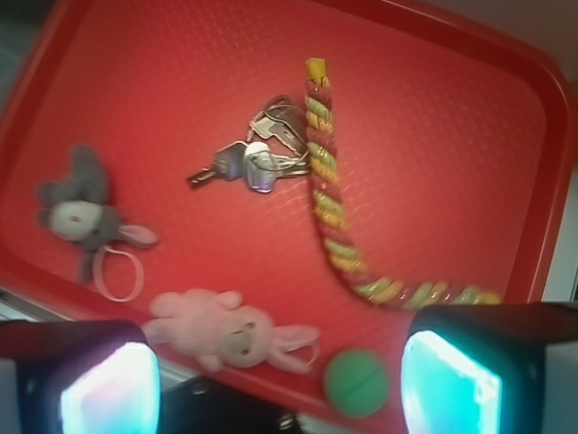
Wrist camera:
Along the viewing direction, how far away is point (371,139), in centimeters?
The depth is 25.1 centimetres.
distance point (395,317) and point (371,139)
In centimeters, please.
12.8 centimetres
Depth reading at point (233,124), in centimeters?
24.9 centimetres from the camera.
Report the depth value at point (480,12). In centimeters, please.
It's 24.2 centimetres away.
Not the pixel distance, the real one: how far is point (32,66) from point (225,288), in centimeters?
Just about 23.1 centimetres.
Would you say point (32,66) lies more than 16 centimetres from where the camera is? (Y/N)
Y
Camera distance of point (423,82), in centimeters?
The depth is 25.7 centimetres.
